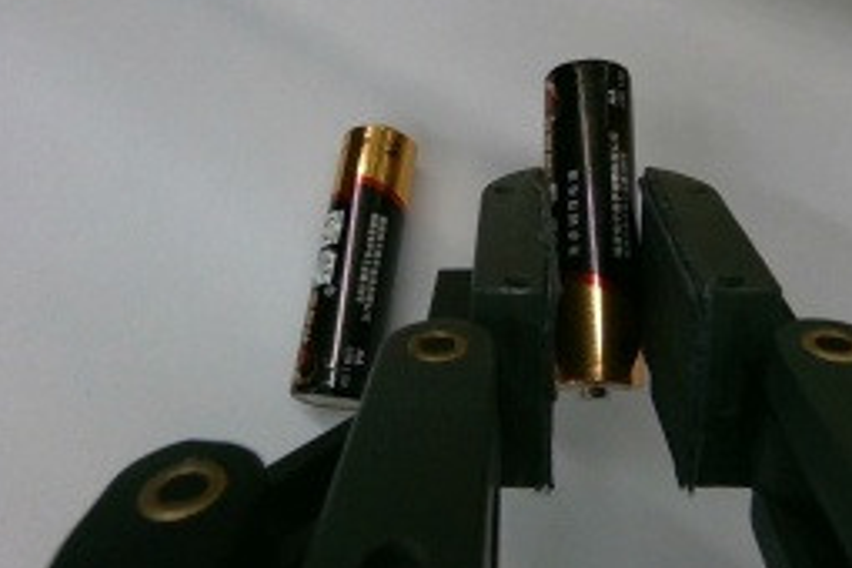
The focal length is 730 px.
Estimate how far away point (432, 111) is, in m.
0.149
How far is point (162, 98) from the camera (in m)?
0.153
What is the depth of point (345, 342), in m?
0.119
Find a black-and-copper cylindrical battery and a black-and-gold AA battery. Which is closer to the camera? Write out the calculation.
Black-and-copper cylindrical battery: pixel (359, 245), depth ≈ 12.4 cm
Black-and-gold AA battery: pixel (586, 85), depth ≈ 10.4 cm
Comparison: 10.4 < 12.4
Closer to the camera: black-and-gold AA battery
